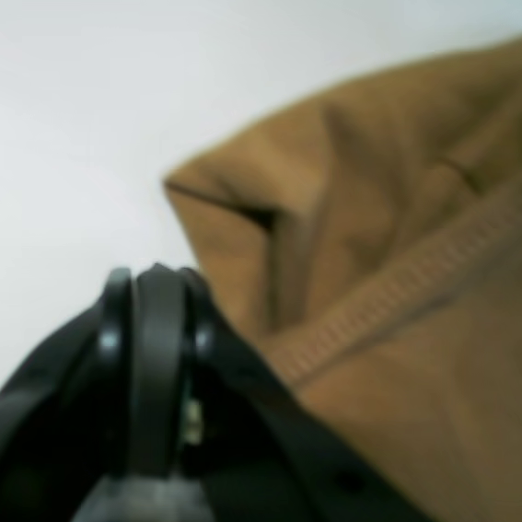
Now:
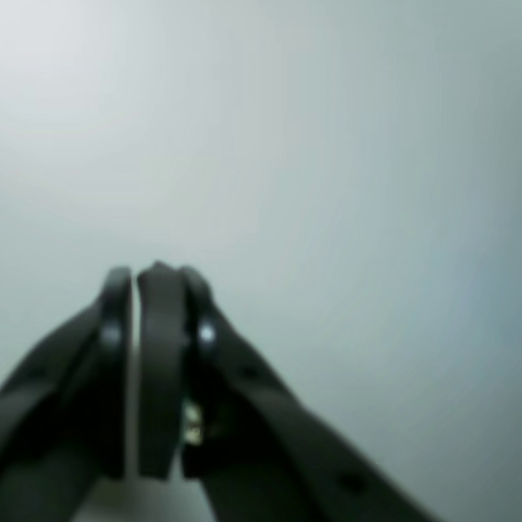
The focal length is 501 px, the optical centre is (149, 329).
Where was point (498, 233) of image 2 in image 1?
out of view
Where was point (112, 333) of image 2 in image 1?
on the gripper
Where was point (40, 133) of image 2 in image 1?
out of view
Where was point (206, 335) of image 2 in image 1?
on the gripper
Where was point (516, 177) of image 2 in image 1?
out of view
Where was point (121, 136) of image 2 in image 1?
out of view
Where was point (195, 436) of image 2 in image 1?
on the gripper
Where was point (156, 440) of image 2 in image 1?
on the gripper
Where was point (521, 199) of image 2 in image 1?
out of view
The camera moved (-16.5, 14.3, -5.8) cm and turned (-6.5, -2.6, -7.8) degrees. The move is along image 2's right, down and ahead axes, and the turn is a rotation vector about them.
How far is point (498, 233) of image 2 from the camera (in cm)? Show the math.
Match in image 1: out of view, so can't triangulate
Depth ≈ 18.0 cm
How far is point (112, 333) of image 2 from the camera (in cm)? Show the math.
Match in image 1: it moves with the camera, so can't triangulate
Depth ≈ 9.6 cm
